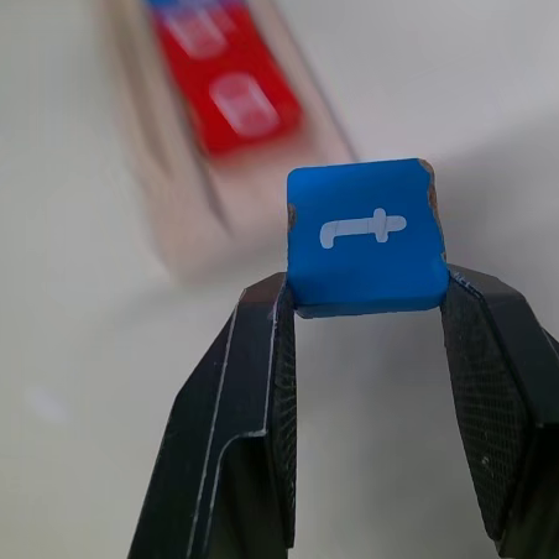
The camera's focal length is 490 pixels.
Give me the range from the camera to the blue block located at (367, 252). about 97 millimeters
Does the blue block located at (367, 252) fit in 72 millimeters of space side to side? yes
